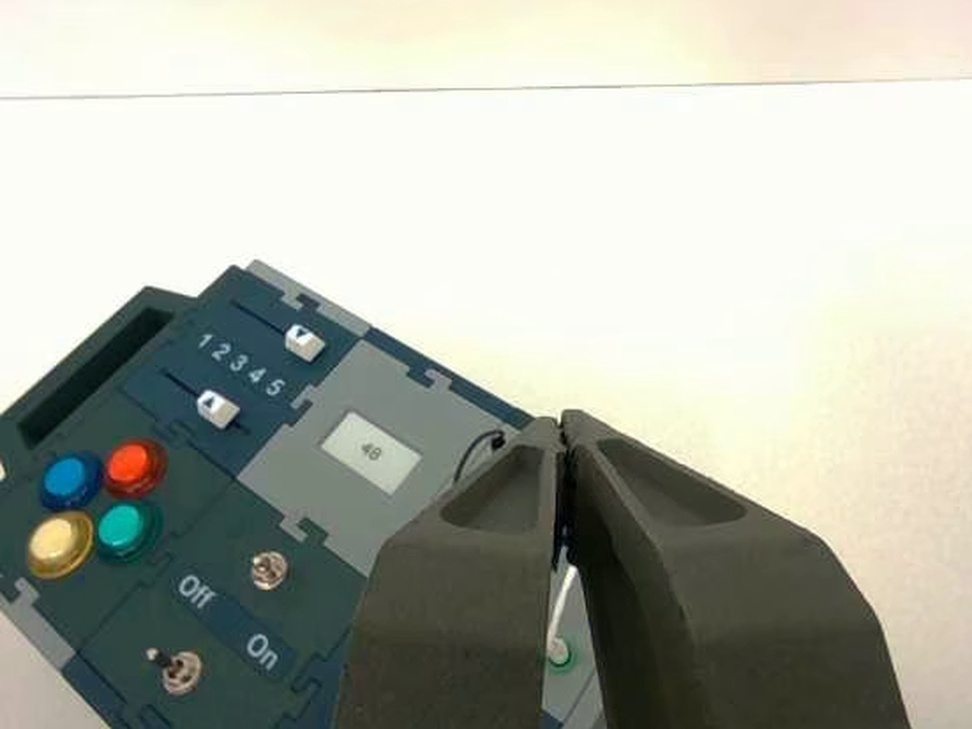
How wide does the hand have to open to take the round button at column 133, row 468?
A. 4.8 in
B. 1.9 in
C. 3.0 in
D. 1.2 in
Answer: D
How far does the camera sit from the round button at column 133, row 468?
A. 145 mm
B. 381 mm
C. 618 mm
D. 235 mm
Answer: B
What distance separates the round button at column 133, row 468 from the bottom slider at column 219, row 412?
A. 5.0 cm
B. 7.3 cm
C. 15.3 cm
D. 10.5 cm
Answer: A
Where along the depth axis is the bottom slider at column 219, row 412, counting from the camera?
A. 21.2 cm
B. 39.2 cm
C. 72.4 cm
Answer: B
